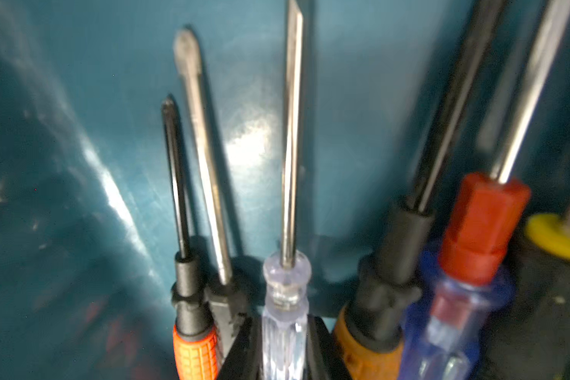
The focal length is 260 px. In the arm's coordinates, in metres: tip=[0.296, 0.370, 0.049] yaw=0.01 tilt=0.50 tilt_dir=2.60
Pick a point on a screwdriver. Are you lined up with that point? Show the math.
Screwdriver: at (283, 340)
Where the gripper would land: (287, 330)
Gap right in the image ~ 0.000 m
Gap up in the image ~ -0.001 m
Image right, in the arm's axes = (cos(yaw), sin(yaw)) = (cos(0.01), sin(0.01)) = (1.000, 0.010)
Image up, in the arm's axes = (-sin(yaw), cos(yaw)) = (-0.010, 1.000)
Move = gap right * image right + gap up * image up = 0.000 * (1.000, 0.010) + (-0.001) * (-0.010, 1.000) = (0.000, -0.001) m
Goal = tip + move = (0.296, 0.370) + (0.000, -0.001) = (0.296, 0.369) m
Distance to move = sqrt(0.000**2 + (-0.001)**2) = 0.001 m
Lined up (within 0.02 m)? 0.001 < 0.02, so yes
